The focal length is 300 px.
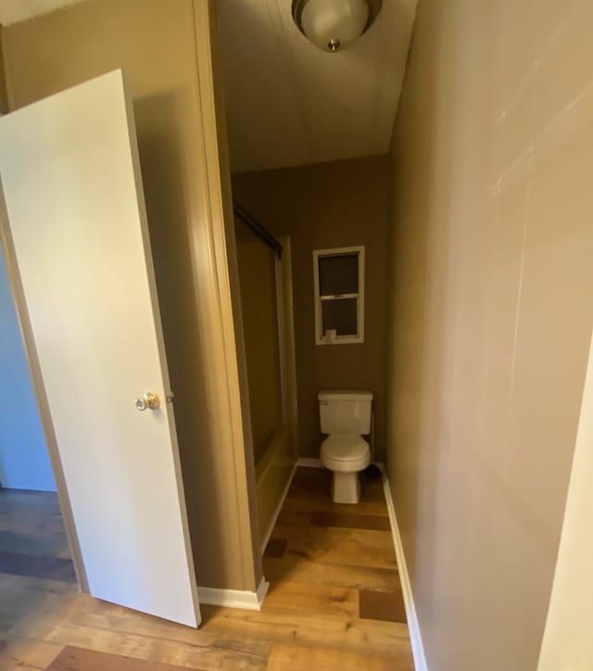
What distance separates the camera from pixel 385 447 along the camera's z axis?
237 cm

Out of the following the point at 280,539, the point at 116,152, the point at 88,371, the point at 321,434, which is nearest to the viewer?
the point at 116,152

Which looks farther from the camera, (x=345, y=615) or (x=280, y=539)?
(x=280, y=539)

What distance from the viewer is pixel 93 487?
4.21 feet

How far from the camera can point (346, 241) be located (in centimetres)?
229

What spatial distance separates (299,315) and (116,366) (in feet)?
4.90

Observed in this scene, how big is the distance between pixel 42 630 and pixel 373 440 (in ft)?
6.90

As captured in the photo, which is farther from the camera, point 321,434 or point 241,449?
point 321,434

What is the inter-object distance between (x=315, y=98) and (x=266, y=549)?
97.0 inches

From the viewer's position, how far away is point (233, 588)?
135cm

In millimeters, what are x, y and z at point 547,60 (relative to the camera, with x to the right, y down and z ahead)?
(324, -355, 387)

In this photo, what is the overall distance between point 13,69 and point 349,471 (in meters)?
2.55

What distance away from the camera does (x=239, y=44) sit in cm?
126

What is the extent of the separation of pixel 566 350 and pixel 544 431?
116 mm

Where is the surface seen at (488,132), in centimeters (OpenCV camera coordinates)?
(36, -38, 56)

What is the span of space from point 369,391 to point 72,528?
1.93 metres

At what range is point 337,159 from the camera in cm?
222

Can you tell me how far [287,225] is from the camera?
2338 millimetres

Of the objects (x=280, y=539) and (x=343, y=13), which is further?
(x=280, y=539)

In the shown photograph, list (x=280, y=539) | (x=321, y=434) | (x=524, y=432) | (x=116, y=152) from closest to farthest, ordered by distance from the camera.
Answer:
(x=524, y=432), (x=116, y=152), (x=280, y=539), (x=321, y=434)

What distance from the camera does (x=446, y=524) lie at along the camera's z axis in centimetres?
81

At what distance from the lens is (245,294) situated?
2027 mm

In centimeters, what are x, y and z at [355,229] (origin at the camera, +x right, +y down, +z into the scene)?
(44, -80, 227)
